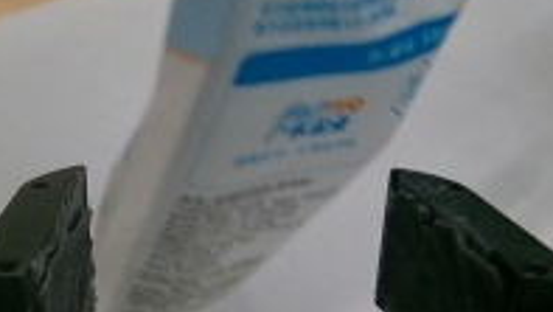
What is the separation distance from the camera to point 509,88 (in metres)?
0.413

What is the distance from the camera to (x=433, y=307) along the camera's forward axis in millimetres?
92

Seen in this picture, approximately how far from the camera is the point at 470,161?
0.355m

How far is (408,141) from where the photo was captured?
0.344 meters

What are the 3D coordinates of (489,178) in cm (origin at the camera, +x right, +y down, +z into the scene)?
(11.3, 1.3, 35.2)

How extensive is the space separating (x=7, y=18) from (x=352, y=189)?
18.8 cm

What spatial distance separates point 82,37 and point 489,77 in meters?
0.255

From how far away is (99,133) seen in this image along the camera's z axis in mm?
267

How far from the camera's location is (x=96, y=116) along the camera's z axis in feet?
0.892

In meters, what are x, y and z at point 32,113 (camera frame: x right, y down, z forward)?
(-0.108, -0.019, 0.259)

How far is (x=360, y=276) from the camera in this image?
27.7 centimetres

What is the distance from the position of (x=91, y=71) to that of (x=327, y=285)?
14.8cm

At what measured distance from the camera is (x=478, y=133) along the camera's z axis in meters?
0.372

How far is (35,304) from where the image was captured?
66 mm

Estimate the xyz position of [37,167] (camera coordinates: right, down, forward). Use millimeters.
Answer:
(-100, 4, 243)

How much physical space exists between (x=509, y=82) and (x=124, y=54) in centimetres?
24.8

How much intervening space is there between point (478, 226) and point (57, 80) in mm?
232
